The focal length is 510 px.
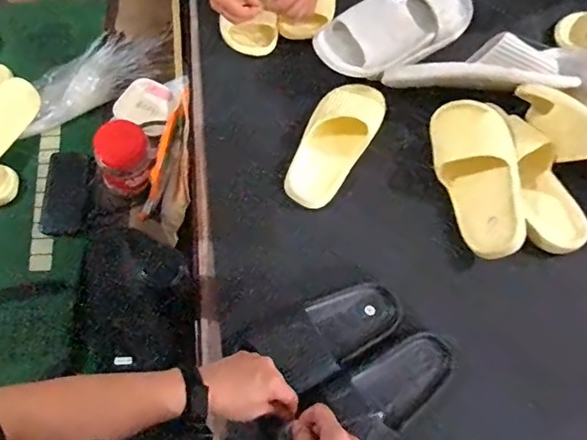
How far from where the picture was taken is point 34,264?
81.3 centimetres

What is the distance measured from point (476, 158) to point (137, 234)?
21.31 inches

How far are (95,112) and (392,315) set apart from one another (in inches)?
25.45

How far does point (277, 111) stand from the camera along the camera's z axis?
922 millimetres

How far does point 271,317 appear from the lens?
0.723 m

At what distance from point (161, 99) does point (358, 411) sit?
0.637 m

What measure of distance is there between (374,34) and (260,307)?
1.607ft

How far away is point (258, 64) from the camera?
945mm

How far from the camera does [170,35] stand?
1.053 metres

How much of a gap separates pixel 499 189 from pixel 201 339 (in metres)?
0.488

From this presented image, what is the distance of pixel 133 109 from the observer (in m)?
0.927

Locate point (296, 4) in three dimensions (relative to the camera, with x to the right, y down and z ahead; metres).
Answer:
(0.000, -0.359, 0.864)

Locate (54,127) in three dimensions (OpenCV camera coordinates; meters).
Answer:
(-0.455, -0.176, 0.907)

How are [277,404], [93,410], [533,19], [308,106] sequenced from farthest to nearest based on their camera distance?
[533,19]
[308,106]
[277,404]
[93,410]

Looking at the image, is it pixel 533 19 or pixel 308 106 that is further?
pixel 533 19

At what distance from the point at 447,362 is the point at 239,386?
32.4cm

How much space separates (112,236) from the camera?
840mm

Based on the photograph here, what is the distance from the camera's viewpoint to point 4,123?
84.8 centimetres

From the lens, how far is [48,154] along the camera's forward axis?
0.901 m

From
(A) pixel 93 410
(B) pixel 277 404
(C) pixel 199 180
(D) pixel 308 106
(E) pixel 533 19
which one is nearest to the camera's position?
(A) pixel 93 410

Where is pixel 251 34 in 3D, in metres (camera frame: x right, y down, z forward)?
(-0.081, -0.340, 0.935)

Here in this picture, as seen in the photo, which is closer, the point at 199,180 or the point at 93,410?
the point at 93,410

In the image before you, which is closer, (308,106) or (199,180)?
(199,180)
